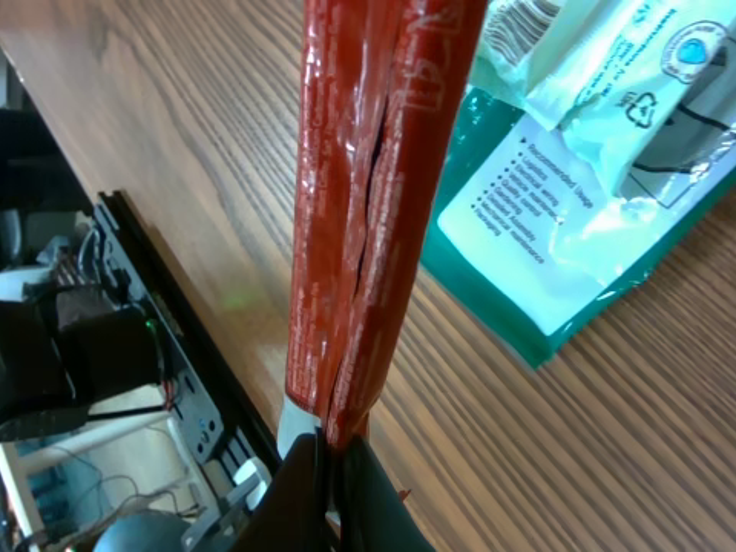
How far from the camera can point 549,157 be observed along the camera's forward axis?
169 mm

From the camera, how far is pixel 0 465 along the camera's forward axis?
3.991ft

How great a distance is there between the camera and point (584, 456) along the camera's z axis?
19.3cm

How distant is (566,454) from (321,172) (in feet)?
0.565

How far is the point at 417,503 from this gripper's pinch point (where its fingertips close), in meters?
0.187

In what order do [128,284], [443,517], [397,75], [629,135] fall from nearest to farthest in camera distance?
[397,75] → [629,135] → [443,517] → [128,284]

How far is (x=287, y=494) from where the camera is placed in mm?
68

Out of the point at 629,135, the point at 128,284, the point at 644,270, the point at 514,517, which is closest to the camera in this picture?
the point at 629,135

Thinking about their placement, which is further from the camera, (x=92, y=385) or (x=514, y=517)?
(x=92, y=385)

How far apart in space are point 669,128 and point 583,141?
0.023 metres

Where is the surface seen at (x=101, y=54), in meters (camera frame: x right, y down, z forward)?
(-0.229, -0.191, 0.408)

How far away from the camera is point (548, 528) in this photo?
21.1cm

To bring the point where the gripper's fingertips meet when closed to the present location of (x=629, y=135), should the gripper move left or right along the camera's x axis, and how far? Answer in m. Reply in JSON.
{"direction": "right", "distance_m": 0.074}

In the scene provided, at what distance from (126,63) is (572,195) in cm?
36.6

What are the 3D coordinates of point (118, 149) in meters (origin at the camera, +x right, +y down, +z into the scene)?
(-0.221, -0.112, 0.424)

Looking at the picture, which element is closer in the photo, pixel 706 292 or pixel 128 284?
pixel 706 292

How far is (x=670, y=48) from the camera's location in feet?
0.380

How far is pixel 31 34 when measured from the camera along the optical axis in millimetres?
519

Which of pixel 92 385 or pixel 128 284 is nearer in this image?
pixel 92 385

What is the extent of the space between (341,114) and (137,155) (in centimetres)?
39.1

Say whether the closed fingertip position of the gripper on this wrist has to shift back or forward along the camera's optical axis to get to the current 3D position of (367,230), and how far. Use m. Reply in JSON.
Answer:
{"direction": "back", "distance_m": 0.025}

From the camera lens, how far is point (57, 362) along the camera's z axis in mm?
297

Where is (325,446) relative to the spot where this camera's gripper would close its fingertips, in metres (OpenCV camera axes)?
(0.000, -0.005, -0.009)

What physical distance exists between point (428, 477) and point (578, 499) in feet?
0.244

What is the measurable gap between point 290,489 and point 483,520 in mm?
194

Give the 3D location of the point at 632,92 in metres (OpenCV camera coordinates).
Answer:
(0.064, -0.045, 0.126)

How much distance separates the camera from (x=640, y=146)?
13.2cm
